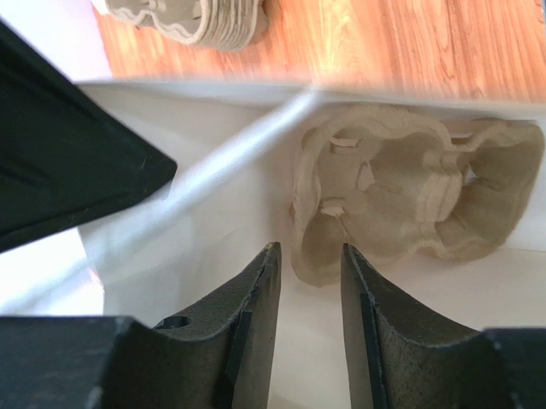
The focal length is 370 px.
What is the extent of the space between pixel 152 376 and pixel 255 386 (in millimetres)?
48

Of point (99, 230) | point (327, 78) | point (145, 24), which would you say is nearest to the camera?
point (99, 230)

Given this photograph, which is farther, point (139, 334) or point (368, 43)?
point (368, 43)

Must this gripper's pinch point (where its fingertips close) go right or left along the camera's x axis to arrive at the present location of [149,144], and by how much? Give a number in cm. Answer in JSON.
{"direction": "left", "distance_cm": 5.1}

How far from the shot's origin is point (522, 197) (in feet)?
0.745

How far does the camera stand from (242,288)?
0.318 feet

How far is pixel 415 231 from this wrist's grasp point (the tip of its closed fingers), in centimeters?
10.3

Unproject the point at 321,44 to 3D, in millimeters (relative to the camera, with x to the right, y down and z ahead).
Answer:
(54, -175, 400)

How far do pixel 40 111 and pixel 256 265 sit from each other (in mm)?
68

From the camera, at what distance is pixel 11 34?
0.267 feet

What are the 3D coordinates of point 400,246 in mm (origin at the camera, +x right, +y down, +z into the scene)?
(80, 26, 224)

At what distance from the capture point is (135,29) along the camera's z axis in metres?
0.656

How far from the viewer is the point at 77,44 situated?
71.8cm

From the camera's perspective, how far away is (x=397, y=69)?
34.5cm

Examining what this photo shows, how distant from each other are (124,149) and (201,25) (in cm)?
31.1

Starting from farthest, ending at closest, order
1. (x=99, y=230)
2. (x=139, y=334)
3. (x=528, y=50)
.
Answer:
1. (x=528, y=50)
2. (x=99, y=230)
3. (x=139, y=334)

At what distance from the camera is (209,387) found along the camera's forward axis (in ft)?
0.181

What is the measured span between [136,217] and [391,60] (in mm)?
310

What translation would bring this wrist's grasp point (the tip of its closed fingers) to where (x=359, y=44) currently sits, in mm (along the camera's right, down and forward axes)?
(72, -184, 220)

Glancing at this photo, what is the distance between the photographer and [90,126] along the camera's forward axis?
0.326 ft

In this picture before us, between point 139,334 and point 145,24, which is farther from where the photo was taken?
point 145,24

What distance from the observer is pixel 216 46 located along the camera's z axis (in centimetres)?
41.2

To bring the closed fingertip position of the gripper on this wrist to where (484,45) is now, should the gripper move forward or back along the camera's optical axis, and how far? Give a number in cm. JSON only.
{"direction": "forward", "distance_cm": 13.8}

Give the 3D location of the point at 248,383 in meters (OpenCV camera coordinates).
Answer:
(-0.005, 0.035, 0.072)

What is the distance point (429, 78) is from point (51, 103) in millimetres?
318

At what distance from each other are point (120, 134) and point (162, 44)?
575 mm
